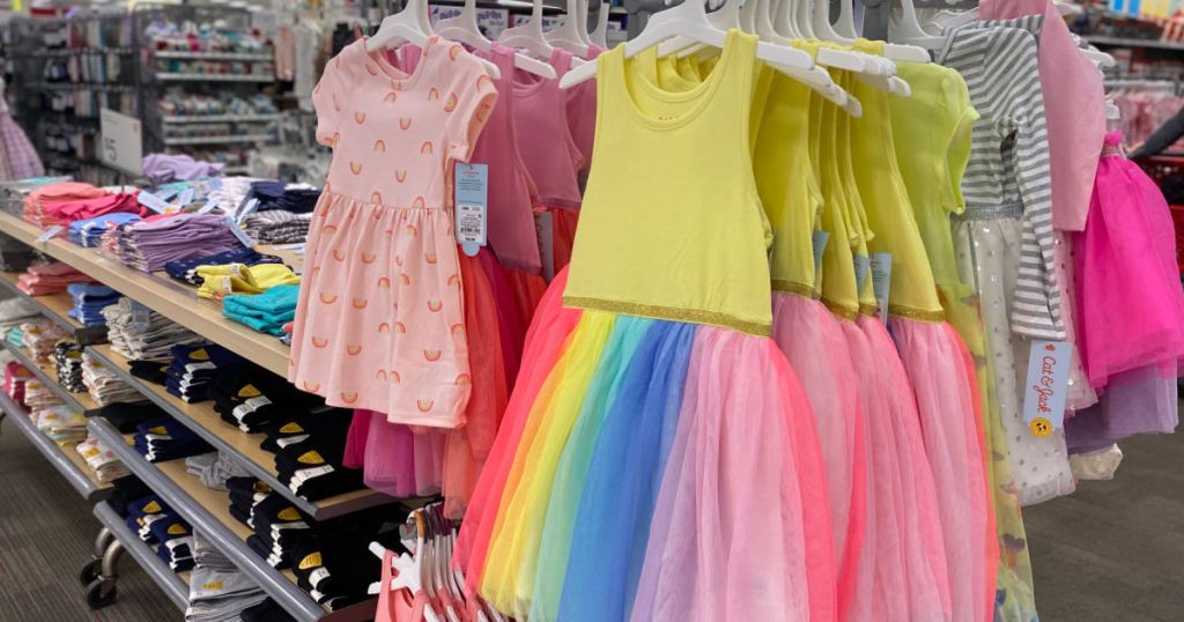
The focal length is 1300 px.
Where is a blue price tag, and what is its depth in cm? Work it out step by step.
Location: (472, 206)
Edges: (472, 164), (472, 256)
Apparent span = 256 - 164 = 92 px
Physical span ≈ 11.9 cm
Distance from the camera = focal length · physical span / apparent span = 1300 · 11.9 / 92 = 168.2 cm
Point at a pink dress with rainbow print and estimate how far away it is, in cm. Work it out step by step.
Location: (391, 236)
Edges: (377, 411), (434, 37)
Apparent span = √((434 - 377)² + (411 - 37)²) = 378 px
Physical span ≈ 50.4 cm
Distance from the camera = focal length · physical span / apparent span = 1300 · 50.4 / 378 = 173.3 cm
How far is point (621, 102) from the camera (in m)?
1.519
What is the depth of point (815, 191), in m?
1.461
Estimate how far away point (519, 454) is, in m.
1.497
